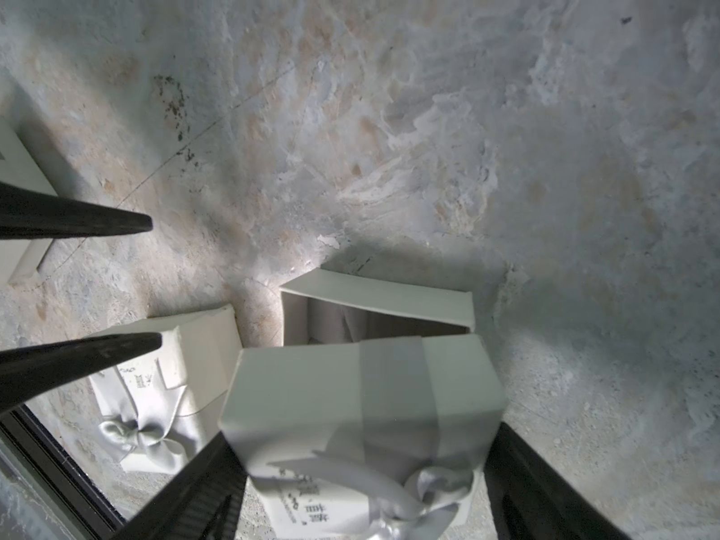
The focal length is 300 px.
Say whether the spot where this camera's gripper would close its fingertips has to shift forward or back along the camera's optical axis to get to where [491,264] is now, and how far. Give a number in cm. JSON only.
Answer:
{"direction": "forward", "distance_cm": 2.8}

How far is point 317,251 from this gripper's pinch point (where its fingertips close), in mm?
79

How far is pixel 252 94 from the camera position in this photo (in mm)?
140

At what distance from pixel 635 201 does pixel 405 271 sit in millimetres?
84

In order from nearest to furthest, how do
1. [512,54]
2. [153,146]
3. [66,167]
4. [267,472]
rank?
[267,472] → [512,54] → [153,146] → [66,167]

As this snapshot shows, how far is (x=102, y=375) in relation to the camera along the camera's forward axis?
0.150 m

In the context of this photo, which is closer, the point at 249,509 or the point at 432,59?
the point at 432,59

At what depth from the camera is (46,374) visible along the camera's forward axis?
98 millimetres

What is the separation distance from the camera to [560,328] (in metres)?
0.120

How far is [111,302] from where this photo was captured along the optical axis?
0.196 metres

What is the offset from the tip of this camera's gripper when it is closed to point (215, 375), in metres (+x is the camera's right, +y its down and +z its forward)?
(-0.072, -0.001, 0.055)

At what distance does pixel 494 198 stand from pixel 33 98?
270 mm

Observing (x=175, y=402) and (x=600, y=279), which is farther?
(x=175, y=402)

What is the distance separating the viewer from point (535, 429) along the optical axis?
0.430 ft

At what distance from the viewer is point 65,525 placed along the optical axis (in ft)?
0.843

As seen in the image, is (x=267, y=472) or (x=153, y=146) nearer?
(x=267, y=472)

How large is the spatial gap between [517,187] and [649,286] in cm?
5.6

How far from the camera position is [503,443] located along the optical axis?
0.255ft

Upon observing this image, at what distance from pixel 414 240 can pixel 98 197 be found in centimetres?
19.0

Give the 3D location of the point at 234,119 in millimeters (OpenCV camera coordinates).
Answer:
(-60, -68, 145)

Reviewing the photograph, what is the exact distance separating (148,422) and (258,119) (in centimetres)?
14.3

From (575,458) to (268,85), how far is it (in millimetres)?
201

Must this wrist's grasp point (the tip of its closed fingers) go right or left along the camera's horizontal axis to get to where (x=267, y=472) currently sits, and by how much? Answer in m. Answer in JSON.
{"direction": "left", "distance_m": 0.025}

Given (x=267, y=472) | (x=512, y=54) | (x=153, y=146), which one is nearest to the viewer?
(x=267, y=472)

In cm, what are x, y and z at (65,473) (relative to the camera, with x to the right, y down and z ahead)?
(-24.3, 15.7, 25.1)

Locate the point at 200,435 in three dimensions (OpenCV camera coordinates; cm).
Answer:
(-7.3, 7.1, 14.0)

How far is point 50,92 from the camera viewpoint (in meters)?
0.178
